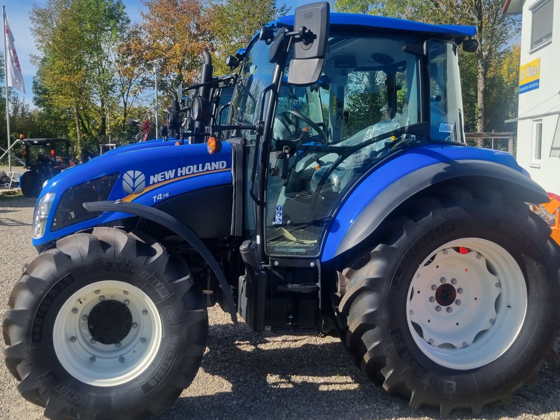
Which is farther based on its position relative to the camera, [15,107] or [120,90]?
[15,107]

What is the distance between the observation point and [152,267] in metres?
2.71

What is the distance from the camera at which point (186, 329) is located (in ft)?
9.04

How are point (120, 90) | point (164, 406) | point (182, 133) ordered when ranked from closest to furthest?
1. point (164, 406)
2. point (182, 133)
3. point (120, 90)

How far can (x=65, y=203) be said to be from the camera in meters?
2.94

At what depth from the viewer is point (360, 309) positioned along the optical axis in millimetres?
2851

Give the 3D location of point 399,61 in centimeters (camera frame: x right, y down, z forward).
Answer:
(74, -92, 318)

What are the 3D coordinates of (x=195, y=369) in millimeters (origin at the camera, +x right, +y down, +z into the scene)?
(-462, 863, 2803)

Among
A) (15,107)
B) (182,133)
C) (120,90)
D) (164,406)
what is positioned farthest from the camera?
(15,107)

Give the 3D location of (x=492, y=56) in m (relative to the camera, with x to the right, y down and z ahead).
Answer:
(9.62, -7.00, 23.67)

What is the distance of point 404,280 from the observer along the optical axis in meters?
2.91

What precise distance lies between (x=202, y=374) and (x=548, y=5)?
12.8 m

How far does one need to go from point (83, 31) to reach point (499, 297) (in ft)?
105

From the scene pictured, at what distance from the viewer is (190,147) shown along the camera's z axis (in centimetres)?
314

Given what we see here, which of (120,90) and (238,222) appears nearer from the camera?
(238,222)

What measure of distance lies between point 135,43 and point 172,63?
3.05 metres

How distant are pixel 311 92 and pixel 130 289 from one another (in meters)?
1.54

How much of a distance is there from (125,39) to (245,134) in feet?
102

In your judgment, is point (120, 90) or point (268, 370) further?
point (120, 90)

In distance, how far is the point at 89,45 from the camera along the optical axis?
30.0m

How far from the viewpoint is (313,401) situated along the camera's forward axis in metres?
3.11

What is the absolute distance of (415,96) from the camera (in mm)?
3217

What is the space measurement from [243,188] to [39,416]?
5.67 ft
